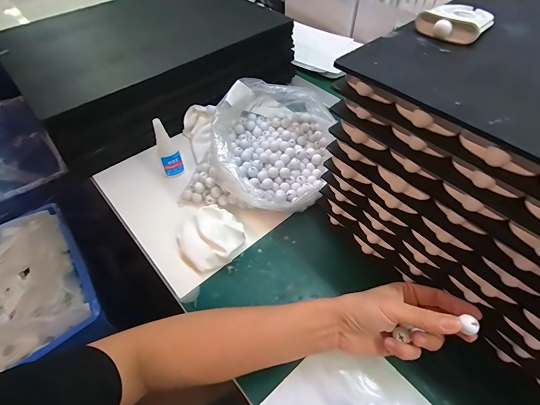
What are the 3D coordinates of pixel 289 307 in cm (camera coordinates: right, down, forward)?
(2.0, 11.1, 32.0)

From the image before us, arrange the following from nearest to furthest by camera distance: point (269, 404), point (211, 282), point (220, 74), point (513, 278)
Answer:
point (513, 278)
point (269, 404)
point (211, 282)
point (220, 74)

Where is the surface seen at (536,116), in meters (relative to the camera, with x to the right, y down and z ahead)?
(0.188, -0.061, 0.215)

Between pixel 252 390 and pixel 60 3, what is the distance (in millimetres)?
1269

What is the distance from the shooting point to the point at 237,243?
0.414 meters

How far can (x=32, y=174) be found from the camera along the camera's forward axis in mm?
1225

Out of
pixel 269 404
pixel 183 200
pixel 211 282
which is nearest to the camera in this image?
pixel 269 404

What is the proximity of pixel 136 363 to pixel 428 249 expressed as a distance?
1.035 ft

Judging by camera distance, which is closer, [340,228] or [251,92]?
[340,228]

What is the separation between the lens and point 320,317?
0.307 metres

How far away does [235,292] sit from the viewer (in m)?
0.388

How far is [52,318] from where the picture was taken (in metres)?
0.623

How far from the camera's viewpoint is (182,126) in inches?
22.52

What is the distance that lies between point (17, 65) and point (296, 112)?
0.490m

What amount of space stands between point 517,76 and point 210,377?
385 millimetres

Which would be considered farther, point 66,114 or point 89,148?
point 89,148

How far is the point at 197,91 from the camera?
55.4 centimetres

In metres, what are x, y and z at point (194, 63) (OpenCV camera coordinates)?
(-0.128, -0.235, 0.516)

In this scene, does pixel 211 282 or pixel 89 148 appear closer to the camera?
pixel 211 282

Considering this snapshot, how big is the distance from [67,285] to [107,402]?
47.9 centimetres

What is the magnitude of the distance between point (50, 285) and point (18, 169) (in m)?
0.813

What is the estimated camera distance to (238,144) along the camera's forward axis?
0.515 metres

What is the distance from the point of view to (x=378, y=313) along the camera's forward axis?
0.942 ft
